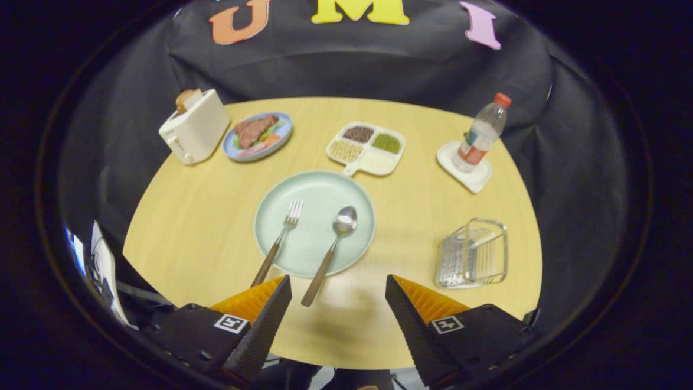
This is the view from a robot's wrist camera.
### Camera-wise, the table at x=199, y=214 or the surface at x=470, y=303, which is closer? Answer in a sentence.
In the comparison between the table at x=199, y=214 and the surface at x=470, y=303, the closer to the camera is the surface at x=470, y=303.

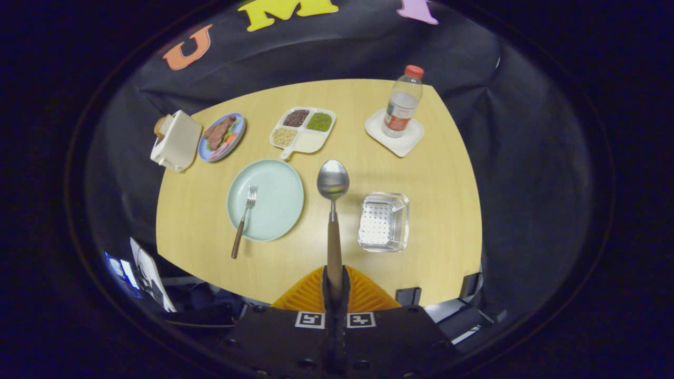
### Camera-wise, the surface at x=421, y=284 or the pale green plate at x=274, y=184, which is closer? Answer in a sentence.
In the comparison between the surface at x=421, y=284 and the pale green plate at x=274, y=184, the closer to the camera is the surface at x=421, y=284.

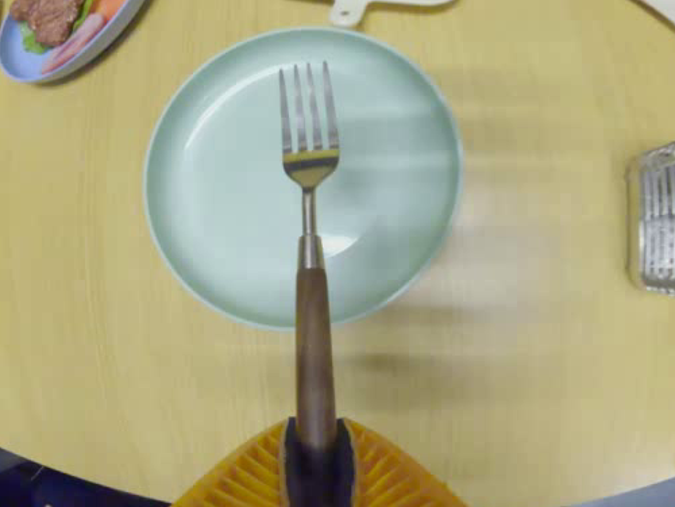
### Camera-wise, the surface at x=115, y=80 or the surface at x=344, y=430, which is closer? Answer in a sentence.
In the comparison between the surface at x=115, y=80 and the surface at x=344, y=430, the closer to the camera is the surface at x=344, y=430.

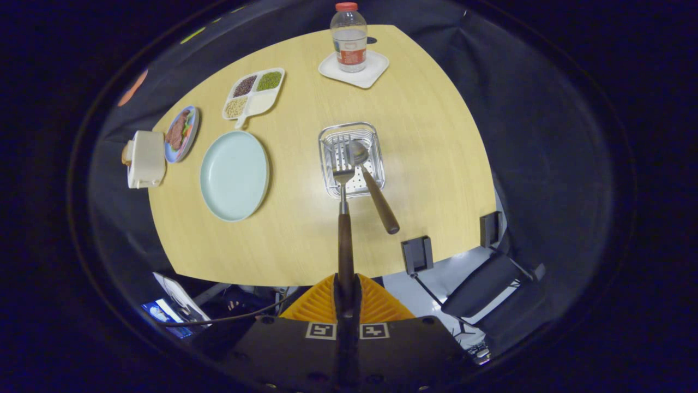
### Camera-wise, the plate at x=234, y=176 or the fork at x=344, y=218, which is closer? Answer in a sentence.
In the comparison between the plate at x=234, y=176 and the fork at x=344, y=218, the closer to the camera is the fork.

